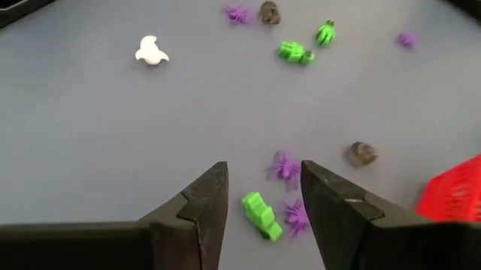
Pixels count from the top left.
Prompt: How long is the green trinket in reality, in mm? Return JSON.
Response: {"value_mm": 36}

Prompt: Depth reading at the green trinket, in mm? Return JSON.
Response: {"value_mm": 158}

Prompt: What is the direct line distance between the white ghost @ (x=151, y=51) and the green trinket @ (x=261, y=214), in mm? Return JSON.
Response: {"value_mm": 148}

